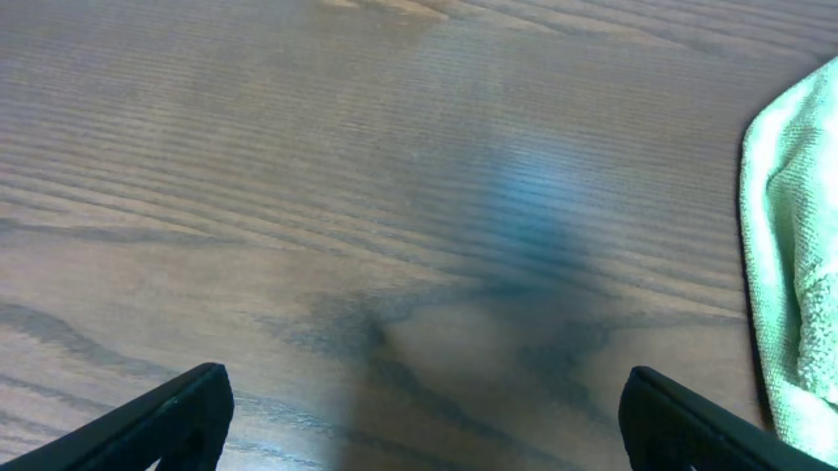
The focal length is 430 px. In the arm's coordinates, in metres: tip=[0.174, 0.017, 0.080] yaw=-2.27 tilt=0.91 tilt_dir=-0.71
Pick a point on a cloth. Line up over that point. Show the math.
Cloth: pixel (790, 156)
Spot straight below the gripper: (413, 414)
Offset right in the picture ≈ 0.201 m
Offset up in the picture ≈ 0.131 m
Picture right, in the arm's axes = (cos(yaw), sin(yaw)) = (cos(-2.27), sin(-2.27)) = (-0.644, -0.765)
Picture up, in the arm's axes = (-sin(yaw), cos(yaw)) = (0.765, -0.644)
Move = offset right × picture right + offset up × picture up = 0.201 × (-0.644, -0.765) + 0.131 × (0.765, -0.644) = (-0.029, -0.238) m
Goal = tip + move = (0.174, 0.017) + (-0.029, -0.238) = (0.145, -0.221) m
Length of the move = √((-0.029)² + (-0.238)²) = 0.240 m
Lined up to begin with (within 0.02 m)? 0.240 ≥ 0.02, so no
